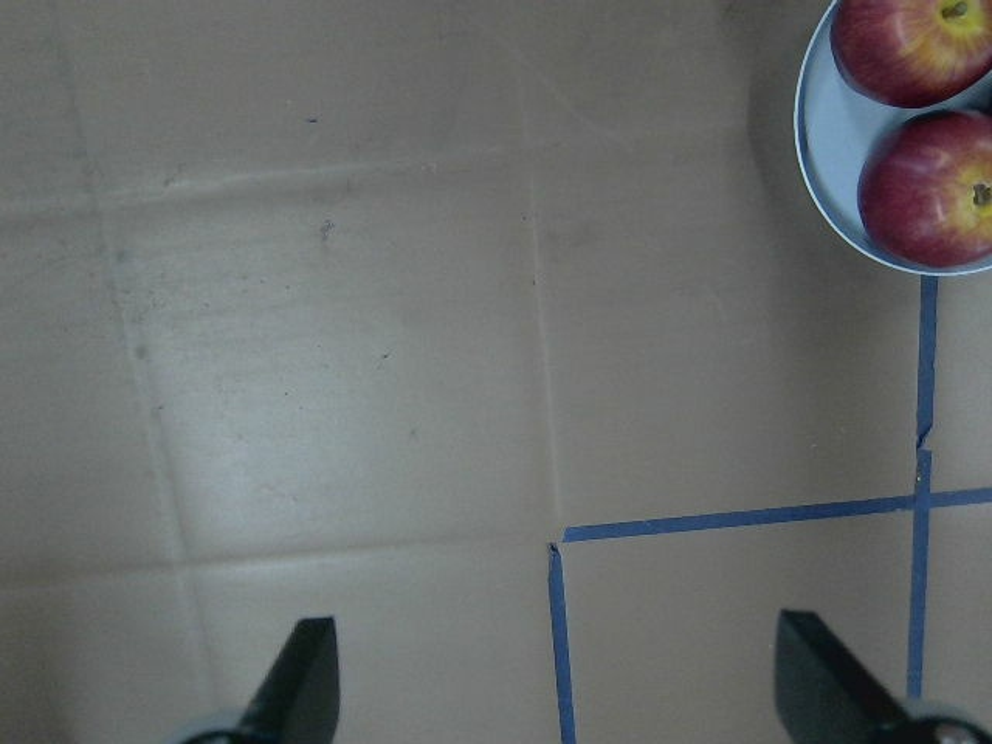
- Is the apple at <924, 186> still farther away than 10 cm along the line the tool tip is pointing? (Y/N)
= Y.
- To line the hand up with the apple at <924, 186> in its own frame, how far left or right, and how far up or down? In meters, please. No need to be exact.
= right by 0.19 / up by 0.13
